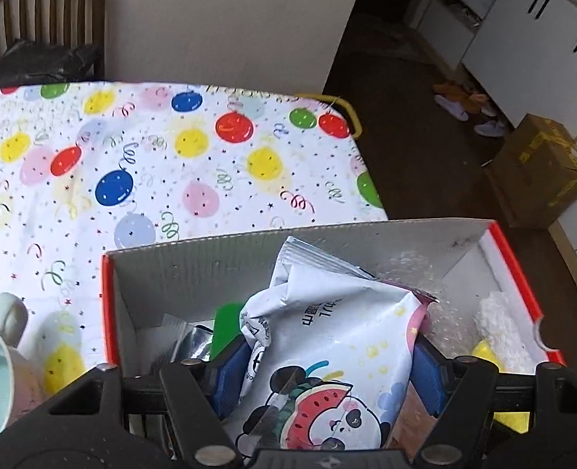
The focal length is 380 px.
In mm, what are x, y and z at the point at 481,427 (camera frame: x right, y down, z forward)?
(38, 38, 63)

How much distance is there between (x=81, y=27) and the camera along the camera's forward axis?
83.5 centimetres

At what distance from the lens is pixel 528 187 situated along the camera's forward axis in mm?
1438

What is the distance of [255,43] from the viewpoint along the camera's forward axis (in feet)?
3.596

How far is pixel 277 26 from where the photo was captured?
1058 mm

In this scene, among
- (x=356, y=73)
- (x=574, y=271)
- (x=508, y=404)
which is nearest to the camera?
(x=508, y=404)

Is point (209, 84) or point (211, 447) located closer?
point (211, 447)

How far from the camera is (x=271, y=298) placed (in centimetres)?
13.0

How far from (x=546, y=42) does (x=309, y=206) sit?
1925 millimetres

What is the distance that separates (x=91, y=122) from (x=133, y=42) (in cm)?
79.0

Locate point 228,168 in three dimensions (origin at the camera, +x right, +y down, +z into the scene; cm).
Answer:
(-6.1, -6.8, 39.0)

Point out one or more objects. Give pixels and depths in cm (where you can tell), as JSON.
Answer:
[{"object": "balloon tablecloth", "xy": [127, 164], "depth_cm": 36.6}, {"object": "chair", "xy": [42, 10], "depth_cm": 79.3}, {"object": "open red-edged box", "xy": [277, 240]}, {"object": "white panda packet", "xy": [328, 350], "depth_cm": 13.3}]

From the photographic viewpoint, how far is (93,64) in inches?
34.55

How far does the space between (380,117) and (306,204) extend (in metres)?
1.569

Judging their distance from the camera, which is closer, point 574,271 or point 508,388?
point 508,388

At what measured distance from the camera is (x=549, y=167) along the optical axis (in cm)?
130.9

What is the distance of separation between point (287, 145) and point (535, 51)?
189.5 centimetres

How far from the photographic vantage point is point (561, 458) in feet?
0.149
